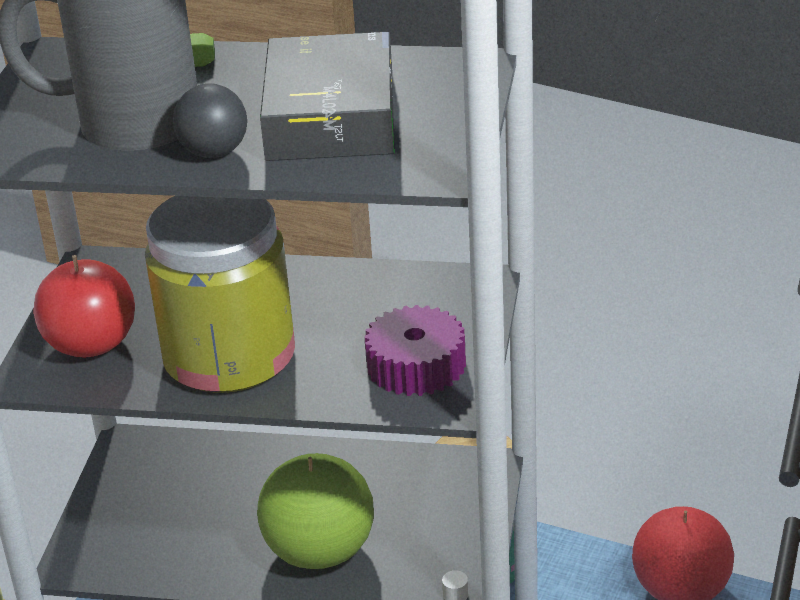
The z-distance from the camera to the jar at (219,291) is 95 centimetres.
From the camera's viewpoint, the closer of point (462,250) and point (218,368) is point (218,368).
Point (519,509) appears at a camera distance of 121 centimetres.
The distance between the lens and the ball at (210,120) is 89 centimetres.
